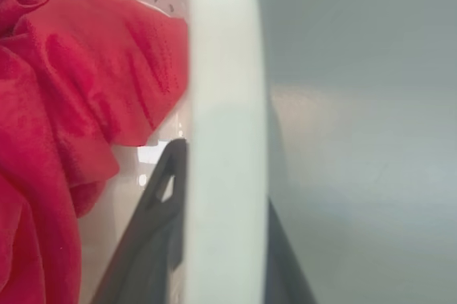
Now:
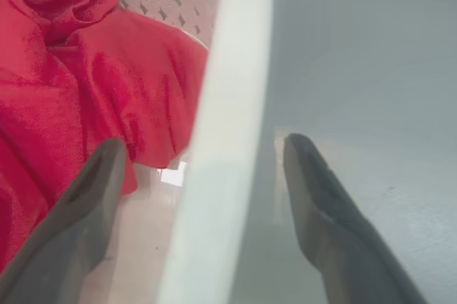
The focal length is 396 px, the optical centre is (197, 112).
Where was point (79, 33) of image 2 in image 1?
[25, 18]
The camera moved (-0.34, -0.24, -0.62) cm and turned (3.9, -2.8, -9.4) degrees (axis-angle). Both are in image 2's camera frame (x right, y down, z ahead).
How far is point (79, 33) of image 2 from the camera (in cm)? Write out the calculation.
Match in image 1: (25, 18)
Lens distortion: small
Corrected for the turn = (25, 18) rotated by (-3.9, 2.8, 9.4) degrees = (65, 23)
Shift in x = 65 - 79 = -14 px
Pixels from centre = 65 - 197 = -132 px
Depth = (focal length * move right - pixels from centre * move ahead) / shift = (396 * (-0.34) - (-132) * (-0.62)) / (-14) = (-134.64 - 81.84) / (-14) = -216.48 / (-14) = 15.5 cm
